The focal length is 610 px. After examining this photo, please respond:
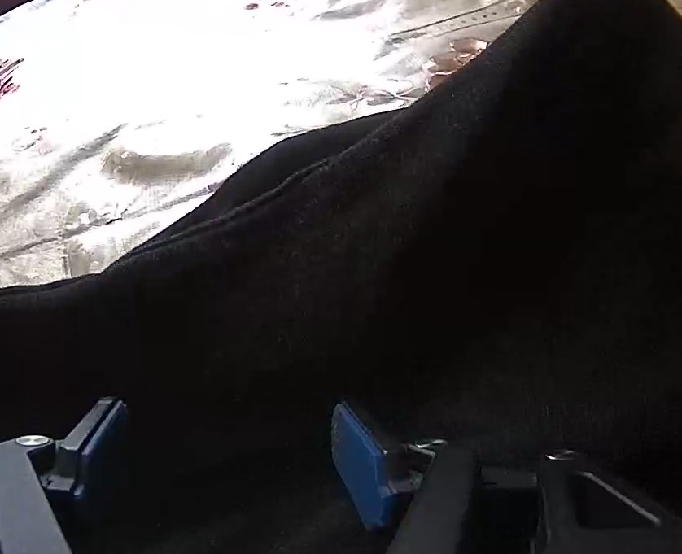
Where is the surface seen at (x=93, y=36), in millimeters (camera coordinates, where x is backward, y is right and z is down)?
(-615, -276, -281)

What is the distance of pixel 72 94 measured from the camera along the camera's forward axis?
43.9 centimetres

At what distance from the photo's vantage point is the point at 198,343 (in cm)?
16.8

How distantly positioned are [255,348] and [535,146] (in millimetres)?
106

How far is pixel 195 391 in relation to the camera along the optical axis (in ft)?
0.536

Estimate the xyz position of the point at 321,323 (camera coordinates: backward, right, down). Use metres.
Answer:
(-0.167, -0.005, 0.013)

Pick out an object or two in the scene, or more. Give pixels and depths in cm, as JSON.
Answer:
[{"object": "black pants", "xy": [386, 277], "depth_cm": 16.8}]

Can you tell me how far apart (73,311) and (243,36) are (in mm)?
387

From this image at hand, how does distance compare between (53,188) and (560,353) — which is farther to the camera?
(53,188)

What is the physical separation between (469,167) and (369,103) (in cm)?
18.6

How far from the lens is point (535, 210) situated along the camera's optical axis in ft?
0.579

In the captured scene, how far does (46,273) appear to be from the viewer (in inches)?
10.59

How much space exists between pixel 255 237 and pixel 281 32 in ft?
1.173

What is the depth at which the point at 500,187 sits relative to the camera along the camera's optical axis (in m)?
0.178

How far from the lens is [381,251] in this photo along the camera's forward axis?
0.559 feet

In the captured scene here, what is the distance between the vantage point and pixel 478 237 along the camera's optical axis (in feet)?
0.569

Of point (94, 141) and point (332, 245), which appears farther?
point (94, 141)

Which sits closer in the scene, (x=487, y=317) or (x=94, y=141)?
(x=487, y=317)
